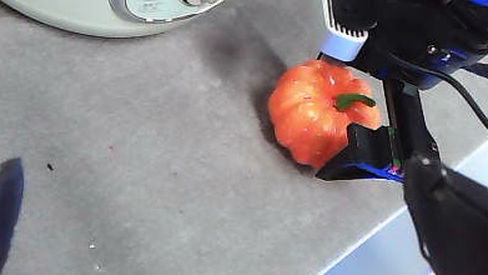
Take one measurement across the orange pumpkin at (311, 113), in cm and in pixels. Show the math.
Physical size ≈ 7.5 cm
Edge pixels: (277, 138), (359, 80)
Size in pixels = √((359 − 277)² + (138 − 80)²) = 100 px
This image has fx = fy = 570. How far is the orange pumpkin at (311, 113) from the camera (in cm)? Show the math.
Depth = focal length × physical size / size in pixels = 570 × 7.5 / 100 = 42.8 cm
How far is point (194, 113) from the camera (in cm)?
43.5
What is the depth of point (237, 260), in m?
0.379
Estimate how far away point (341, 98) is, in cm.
41.3
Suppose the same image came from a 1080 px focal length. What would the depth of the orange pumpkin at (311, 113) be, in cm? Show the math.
Depth = focal length × physical size / size in pixels = 1080 × 7.5 / 100 = 81.0 cm
